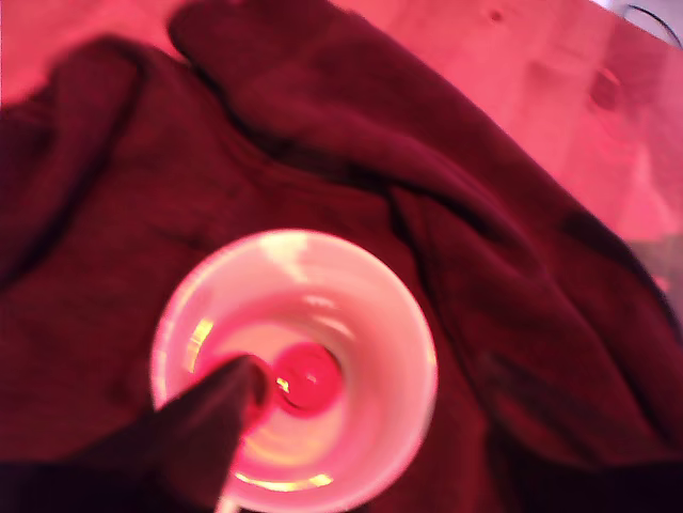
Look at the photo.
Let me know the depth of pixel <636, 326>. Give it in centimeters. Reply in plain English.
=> The camera sees pixel <636, 326> at a depth of 24.6 cm.
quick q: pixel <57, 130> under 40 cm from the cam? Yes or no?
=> yes
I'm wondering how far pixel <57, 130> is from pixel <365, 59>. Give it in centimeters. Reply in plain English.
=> The distance from pixel <365, 59> to pixel <57, 130> is 15.5 cm.
